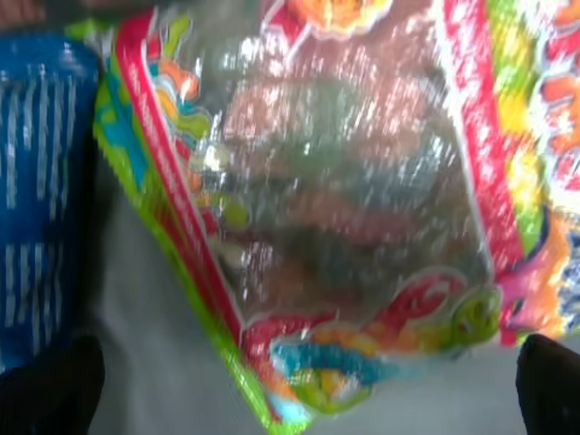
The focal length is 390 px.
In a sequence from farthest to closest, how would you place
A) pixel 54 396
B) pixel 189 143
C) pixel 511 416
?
pixel 511 416 > pixel 189 143 > pixel 54 396

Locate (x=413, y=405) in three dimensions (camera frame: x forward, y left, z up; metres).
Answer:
(0.136, -0.044, -0.067)

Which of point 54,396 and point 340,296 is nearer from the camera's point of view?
point 54,396

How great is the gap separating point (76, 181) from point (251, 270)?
59 millimetres

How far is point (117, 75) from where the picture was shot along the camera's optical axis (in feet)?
0.341

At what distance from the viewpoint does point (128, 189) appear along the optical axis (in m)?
0.120

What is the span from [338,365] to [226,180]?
60mm

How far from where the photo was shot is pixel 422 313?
0.104 meters

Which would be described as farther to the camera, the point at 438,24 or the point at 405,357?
the point at 405,357

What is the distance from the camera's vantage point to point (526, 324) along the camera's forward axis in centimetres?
10.9

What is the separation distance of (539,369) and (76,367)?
10.0cm

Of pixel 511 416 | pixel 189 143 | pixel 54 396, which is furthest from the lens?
pixel 511 416

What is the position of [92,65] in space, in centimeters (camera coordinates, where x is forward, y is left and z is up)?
(10.7, 5.3, 4.1)

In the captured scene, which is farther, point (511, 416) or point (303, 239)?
point (511, 416)

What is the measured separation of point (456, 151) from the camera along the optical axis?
0.295 feet

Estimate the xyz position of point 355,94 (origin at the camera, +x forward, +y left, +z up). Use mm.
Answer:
(88, -15, 28)

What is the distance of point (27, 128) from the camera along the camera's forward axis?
4.00 inches

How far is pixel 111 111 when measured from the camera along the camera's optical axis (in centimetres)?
11.3

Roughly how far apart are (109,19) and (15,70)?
0.089 ft

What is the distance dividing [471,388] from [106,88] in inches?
6.00

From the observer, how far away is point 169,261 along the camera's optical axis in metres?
0.128

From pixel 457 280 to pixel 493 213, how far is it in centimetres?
2.0

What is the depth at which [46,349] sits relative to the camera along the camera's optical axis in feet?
0.388
